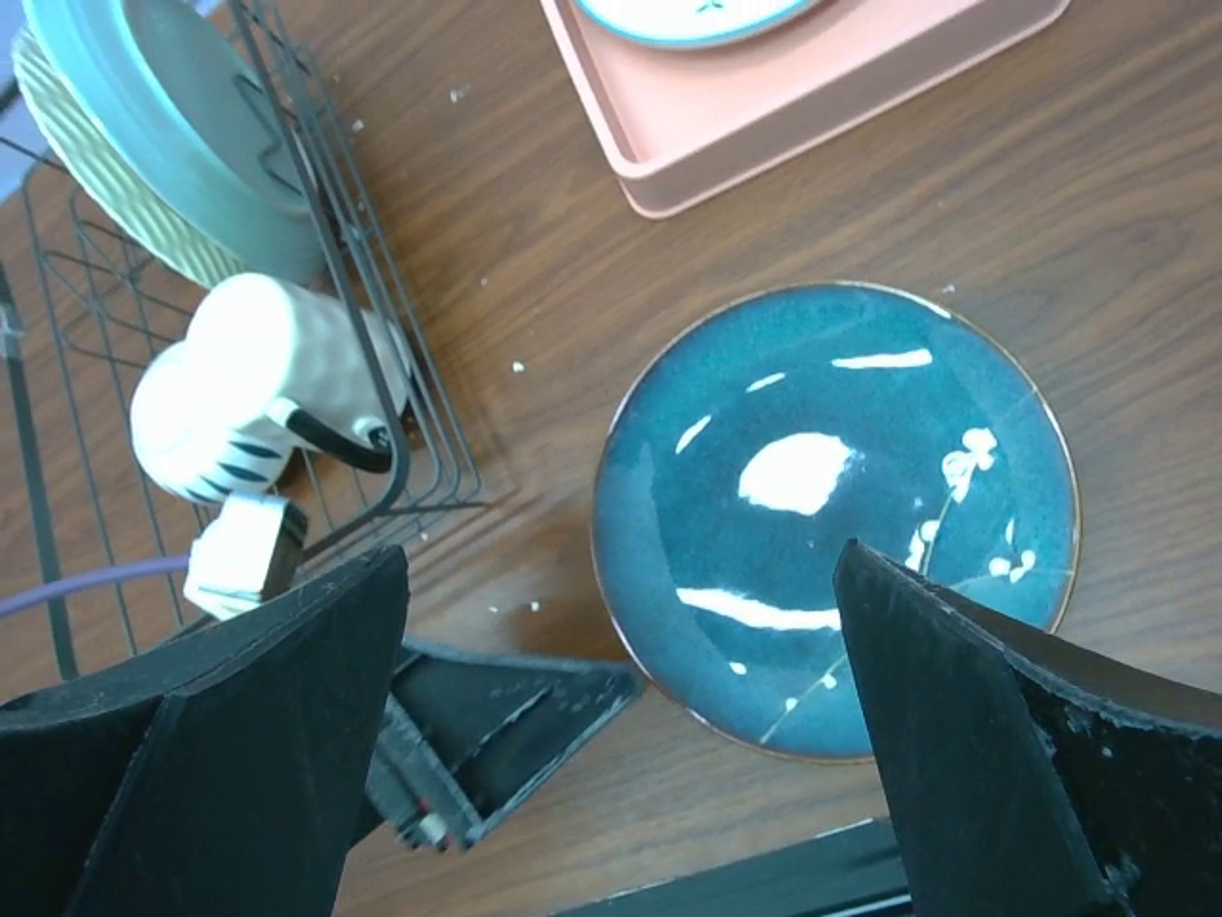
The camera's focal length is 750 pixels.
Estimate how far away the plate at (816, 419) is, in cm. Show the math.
Real size ≈ 21.2 cm
Edges: (626, 645), (1024, 375)
Apparent size = √((1024 − 626)² + (645 − 375)²) = 481 px
Distance = focal length × real size / apparent size = 750 × 21.2 / 481 = 33.1 cm
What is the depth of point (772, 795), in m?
0.358
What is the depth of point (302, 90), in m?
0.534
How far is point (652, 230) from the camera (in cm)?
41.4
